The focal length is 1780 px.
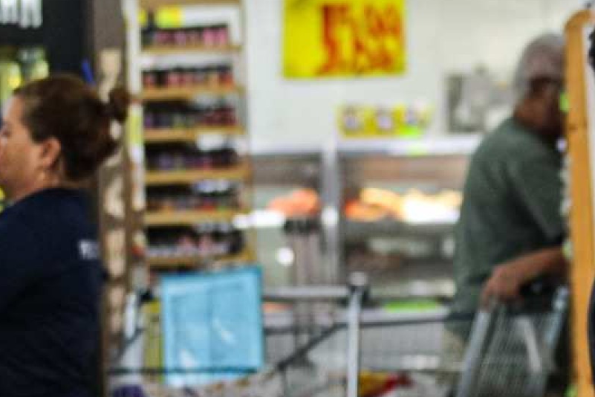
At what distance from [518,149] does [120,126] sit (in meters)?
1.34

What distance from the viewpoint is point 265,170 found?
13183 millimetres

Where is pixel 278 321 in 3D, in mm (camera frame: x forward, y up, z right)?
(6072, -419, -63)

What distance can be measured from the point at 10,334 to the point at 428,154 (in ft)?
27.9

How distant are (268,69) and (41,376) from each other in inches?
438

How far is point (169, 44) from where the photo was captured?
11.2 m

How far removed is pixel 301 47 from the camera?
49.7 feet

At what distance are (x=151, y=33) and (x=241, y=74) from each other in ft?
2.04

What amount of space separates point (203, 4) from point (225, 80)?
0.51m

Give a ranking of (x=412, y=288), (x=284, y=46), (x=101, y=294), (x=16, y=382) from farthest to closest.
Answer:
(x=284, y=46) > (x=412, y=288) > (x=101, y=294) > (x=16, y=382)

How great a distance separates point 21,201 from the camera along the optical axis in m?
4.39

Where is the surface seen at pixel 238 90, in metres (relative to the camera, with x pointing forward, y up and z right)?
(11.21, 0.68, -0.36)

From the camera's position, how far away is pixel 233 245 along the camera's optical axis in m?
11.0

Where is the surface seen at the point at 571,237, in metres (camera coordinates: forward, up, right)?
(4.74, -0.10, 0.74)

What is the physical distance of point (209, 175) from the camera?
1091 centimetres

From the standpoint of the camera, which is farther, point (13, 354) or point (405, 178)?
point (405, 178)

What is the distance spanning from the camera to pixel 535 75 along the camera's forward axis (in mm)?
6084

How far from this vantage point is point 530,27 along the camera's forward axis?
15438 millimetres

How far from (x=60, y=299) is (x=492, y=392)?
6.10ft

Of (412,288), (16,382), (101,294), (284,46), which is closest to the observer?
(16,382)

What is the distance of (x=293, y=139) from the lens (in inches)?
601

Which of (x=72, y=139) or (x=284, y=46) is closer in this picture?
(x=72, y=139)
